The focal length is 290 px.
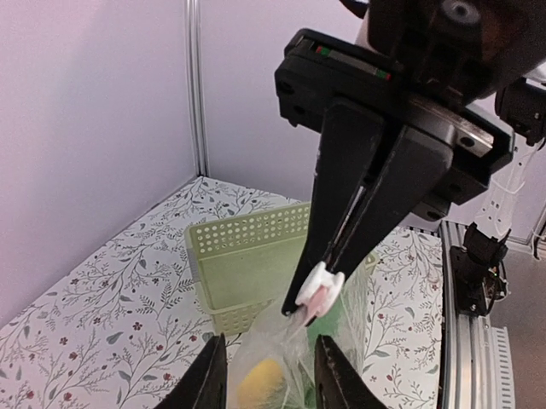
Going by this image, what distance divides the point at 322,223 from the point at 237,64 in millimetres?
726

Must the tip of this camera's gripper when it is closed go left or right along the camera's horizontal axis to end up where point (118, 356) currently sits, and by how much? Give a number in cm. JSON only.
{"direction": "left", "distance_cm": 23.6}

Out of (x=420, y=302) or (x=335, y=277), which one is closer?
(x=335, y=277)

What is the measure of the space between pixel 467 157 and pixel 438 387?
40.8cm

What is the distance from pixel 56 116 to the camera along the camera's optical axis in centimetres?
42.9

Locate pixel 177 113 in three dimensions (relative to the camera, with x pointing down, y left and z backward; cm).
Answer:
(-24.4, 25.8, -76.2)

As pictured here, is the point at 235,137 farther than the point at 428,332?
Yes

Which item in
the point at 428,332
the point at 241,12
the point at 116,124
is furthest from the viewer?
the point at 241,12

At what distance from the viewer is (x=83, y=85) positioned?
465mm

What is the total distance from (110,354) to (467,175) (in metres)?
0.494

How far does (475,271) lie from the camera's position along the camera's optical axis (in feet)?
1.506

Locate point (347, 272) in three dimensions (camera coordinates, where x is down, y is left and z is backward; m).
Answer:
(0.024, -0.026, -0.094)

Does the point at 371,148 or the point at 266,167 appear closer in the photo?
the point at 371,148

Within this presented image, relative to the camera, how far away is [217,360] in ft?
0.257

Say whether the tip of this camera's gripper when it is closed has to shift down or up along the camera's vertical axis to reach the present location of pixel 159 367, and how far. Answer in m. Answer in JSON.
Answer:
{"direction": "down", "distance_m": 0.195}

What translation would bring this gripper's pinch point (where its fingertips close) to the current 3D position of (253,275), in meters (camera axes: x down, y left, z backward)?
(0.088, 0.031, -0.437)

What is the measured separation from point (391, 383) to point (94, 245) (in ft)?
2.122

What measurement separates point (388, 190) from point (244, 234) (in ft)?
1.650

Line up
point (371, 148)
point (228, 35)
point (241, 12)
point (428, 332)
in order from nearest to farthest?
1. point (371, 148)
2. point (428, 332)
3. point (241, 12)
4. point (228, 35)

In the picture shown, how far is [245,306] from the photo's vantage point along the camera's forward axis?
0.376 m

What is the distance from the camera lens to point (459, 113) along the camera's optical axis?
0.089 m

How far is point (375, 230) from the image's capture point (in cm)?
9.1

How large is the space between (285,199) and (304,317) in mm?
673

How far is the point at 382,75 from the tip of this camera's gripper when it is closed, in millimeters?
106

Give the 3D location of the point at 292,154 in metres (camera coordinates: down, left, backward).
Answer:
(-0.124, -0.059, -0.777)

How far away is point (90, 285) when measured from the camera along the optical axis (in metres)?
0.484

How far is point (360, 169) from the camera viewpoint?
3.60 inches
